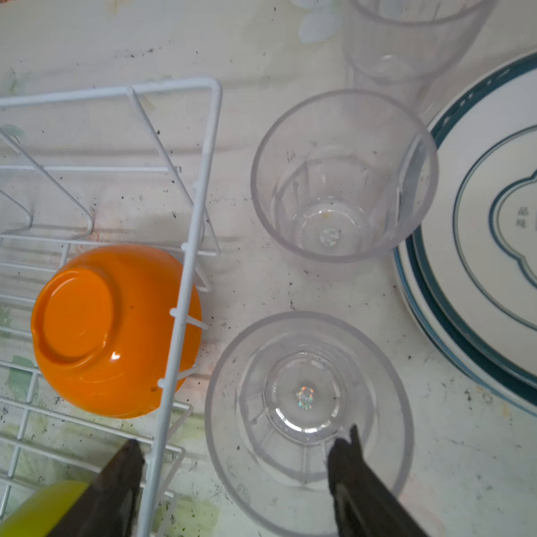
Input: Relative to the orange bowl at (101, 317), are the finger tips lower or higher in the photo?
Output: lower
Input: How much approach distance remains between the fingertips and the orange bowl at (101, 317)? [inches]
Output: about 3.2 in
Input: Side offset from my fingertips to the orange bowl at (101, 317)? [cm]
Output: left 7.2 cm
